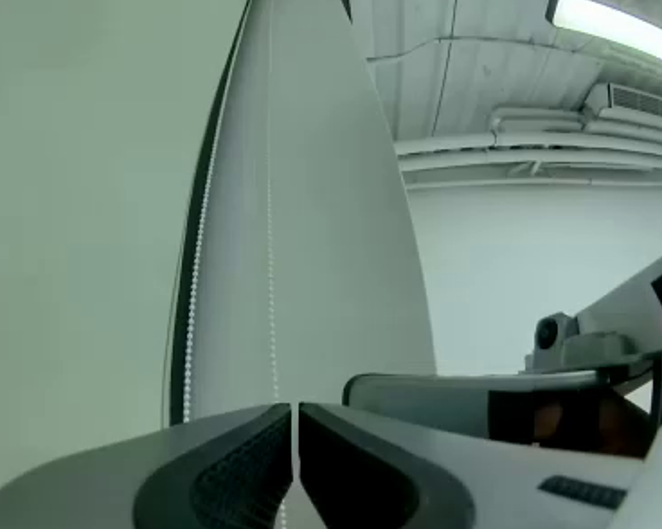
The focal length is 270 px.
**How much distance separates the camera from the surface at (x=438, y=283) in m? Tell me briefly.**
It's 2.29 m away.

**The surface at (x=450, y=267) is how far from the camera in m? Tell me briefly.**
The surface at (x=450, y=267) sits about 2.31 m away.

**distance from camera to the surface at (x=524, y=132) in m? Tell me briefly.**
That's 1.89 m.

